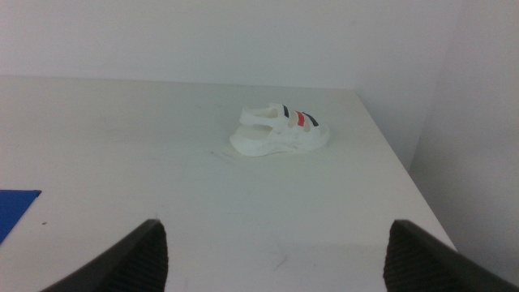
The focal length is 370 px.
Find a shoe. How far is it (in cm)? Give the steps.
Position in the image: (279, 132)
Opposite edges: (234, 132), (318, 124)
Span in the image = √((318 − 234)² + (132 − 124)²) = 84 px
Physical span ≈ 10.6 cm
Distance from the camera = focal length × physical span ÷ span in the image = 370 × 10.6 ÷ 84 = 46.7 cm
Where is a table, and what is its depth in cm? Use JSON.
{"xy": [122, 146], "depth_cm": 45.4}
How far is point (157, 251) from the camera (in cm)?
10.3
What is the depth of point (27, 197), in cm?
36.3
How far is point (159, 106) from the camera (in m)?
0.558
